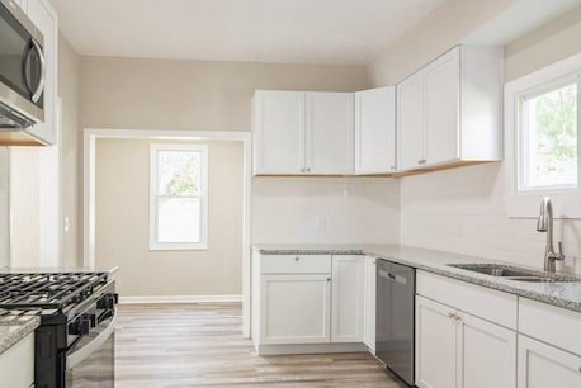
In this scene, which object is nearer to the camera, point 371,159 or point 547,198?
point 547,198

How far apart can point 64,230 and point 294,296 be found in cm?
197

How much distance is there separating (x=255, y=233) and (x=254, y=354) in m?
1.15

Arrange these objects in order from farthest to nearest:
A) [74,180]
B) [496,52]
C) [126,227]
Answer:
[126,227] → [74,180] → [496,52]

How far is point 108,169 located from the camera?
5747 millimetres

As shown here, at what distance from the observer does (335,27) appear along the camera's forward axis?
3.66 m

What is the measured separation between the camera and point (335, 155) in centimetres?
412

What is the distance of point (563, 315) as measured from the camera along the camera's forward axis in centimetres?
169

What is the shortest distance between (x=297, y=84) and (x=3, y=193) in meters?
2.91

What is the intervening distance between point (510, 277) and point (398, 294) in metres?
0.76

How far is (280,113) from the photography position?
4.05 meters

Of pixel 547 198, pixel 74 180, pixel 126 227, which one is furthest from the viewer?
pixel 126 227

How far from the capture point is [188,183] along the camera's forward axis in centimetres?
600

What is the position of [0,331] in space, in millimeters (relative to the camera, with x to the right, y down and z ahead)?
(-746, 354, 1075)

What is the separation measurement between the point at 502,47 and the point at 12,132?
297 cm

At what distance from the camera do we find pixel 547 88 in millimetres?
2723

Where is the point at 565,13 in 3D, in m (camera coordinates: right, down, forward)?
(1.50, -0.98, 2.59)

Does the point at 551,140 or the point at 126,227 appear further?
the point at 126,227

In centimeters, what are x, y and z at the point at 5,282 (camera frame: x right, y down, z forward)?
(-119, 37, 175)

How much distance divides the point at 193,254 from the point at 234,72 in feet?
8.82

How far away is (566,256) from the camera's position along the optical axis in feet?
8.04

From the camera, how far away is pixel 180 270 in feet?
19.4

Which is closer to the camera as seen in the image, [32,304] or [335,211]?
[32,304]
